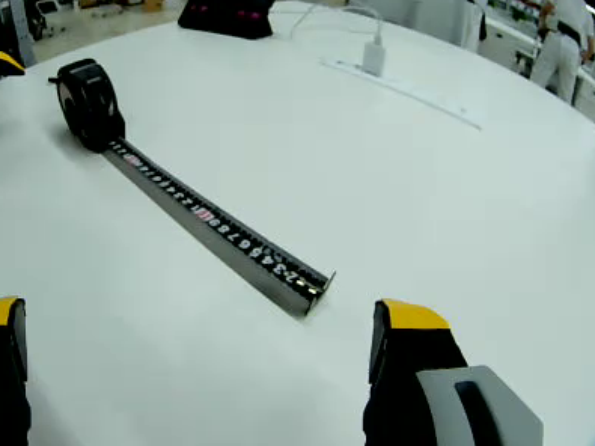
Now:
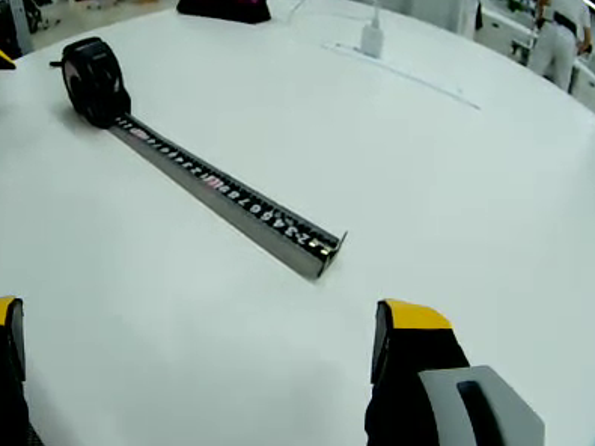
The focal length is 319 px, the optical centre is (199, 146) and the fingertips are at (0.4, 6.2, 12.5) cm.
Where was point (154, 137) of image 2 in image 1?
[147, 165]
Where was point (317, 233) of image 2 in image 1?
[305, 271]
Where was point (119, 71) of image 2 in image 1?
[114, 95]
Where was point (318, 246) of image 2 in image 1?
[306, 285]
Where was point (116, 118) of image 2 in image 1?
[111, 142]
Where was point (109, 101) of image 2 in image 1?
[103, 125]
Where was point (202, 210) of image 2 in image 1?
[193, 242]
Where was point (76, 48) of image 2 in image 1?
[70, 71]
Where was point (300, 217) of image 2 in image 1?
[289, 254]
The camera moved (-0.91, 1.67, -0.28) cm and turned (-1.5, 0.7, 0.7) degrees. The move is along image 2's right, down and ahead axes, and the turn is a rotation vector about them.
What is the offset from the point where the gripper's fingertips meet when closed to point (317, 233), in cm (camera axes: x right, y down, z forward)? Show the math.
Match in image 1: (305, 271)
Lens distortion: too large to triangulate
Depth by eye ~ 18.2 cm
Right of the camera ~ 7.2 cm
Down from the camera ~ 5.3 cm
From the fingertips = (right, down, depth) - fingertips = (7.2, 5.3, 18.2) - (0.4, 6.2, 12.5) = (6.8, -0.9, 5.7) cm
If I closed now, would that point be between the fingertips? no
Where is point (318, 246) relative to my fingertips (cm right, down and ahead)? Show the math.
Match in image 1: (306, 285)
Lens distortion: too large to triangulate
Depth by eye ~ 17.4 cm
Right of the camera ~ 7.0 cm
Down from the camera ~ 5.9 cm
From the fingertips = (right, down, depth) - fingertips = (7.0, 5.9, 17.4) - (0.4, 6.2, 12.5) = (6.6, -0.3, 4.9) cm
If I closed now, would that point be between the fingertips? no
